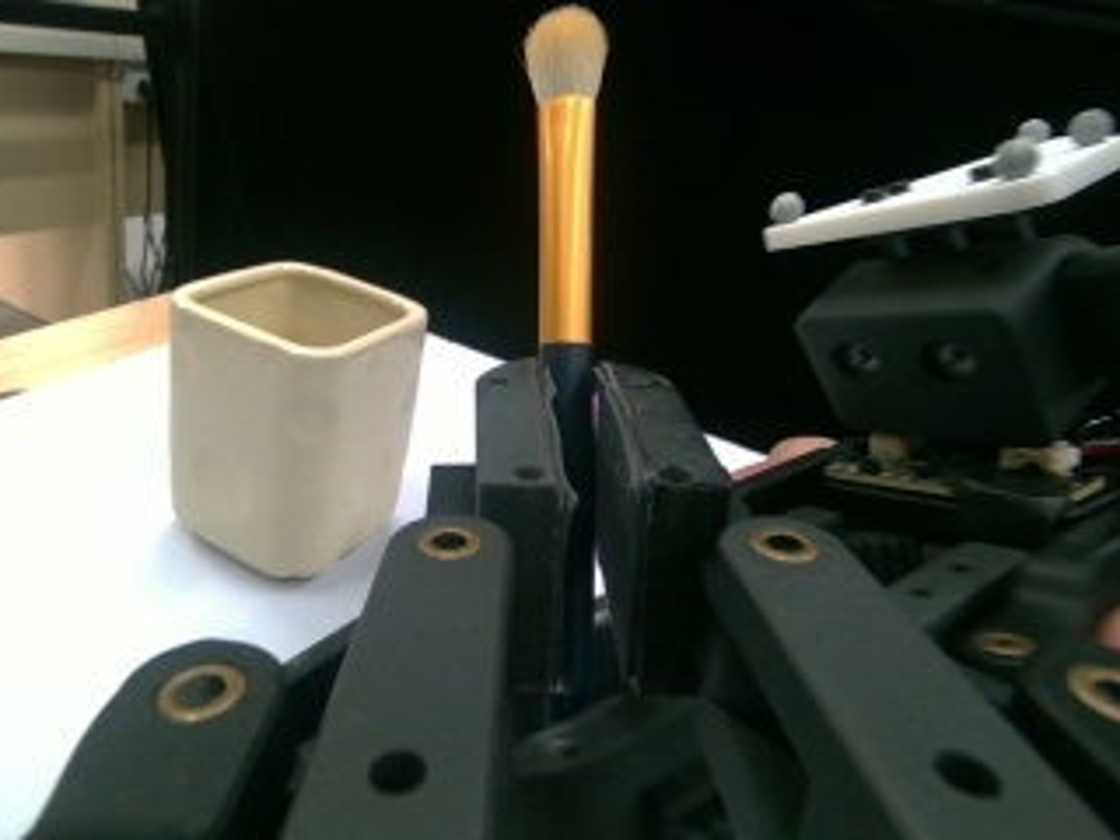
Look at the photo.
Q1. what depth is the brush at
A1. about 0.110 metres

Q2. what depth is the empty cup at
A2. about 0.275 metres

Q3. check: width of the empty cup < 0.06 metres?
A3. no

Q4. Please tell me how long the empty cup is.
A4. about 0.138 metres

